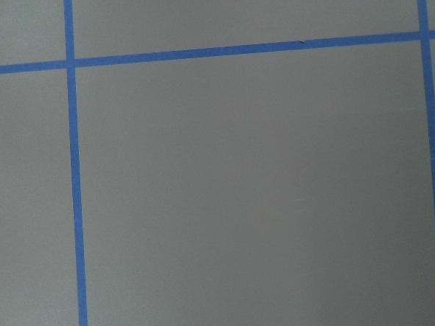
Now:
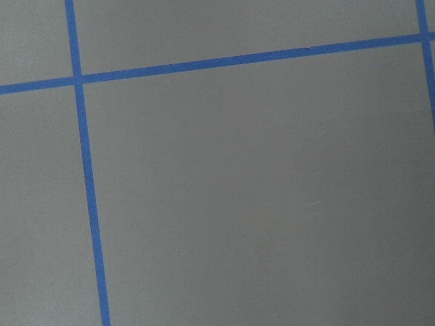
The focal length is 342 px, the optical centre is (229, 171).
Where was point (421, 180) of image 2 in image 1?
[412, 183]
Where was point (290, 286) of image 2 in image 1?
[270, 283]
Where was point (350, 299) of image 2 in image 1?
[330, 300]
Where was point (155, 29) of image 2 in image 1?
[149, 16]
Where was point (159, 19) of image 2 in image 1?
[154, 6]
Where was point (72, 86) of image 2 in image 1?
[64, 69]
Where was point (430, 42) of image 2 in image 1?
[430, 40]
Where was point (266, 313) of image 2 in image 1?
[244, 309]
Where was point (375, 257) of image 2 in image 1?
[359, 259]
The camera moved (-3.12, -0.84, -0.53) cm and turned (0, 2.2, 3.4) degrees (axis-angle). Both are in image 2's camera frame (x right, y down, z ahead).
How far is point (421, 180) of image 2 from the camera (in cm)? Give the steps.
In image 1: (412, 183)
Lens distortion: small
With the camera's turn undone = (412, 183) rotated by (0, -2.2, -3.4) degrees = (396, 172)
Shift in x = 396 - 421 = -25 px
Pixels from centre = 396 - 229 = 167 px
Depth = (focal length * move right - pixels from centre * move ahead) / shift = (342 * (-3.12) - 167 * (-0.53)) / (-25) = (-1067.04 - (-88.51)) / (-25) = -978.53 / (-25) = 39.1 cm
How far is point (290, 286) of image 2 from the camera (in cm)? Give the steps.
In image 1: (270, 283)
Lens distortion: small
With the camera's turn undone = (270, 283) rotated by (0, -2.2, -3.4) degrees = (263, 280)
Shift in x = 263 - 290 = -27 px
Pixels from centre = 263 - 229 = 34 px
Depth = (focal length * move right - pixels from centre * move ahead) / shift = (342 * (-3.12) - 34 * (-0.53)) / (-27) = (-1067.04 - (-18.02)) / (-27) = -1049.02 / (-27) = 38.9 cm
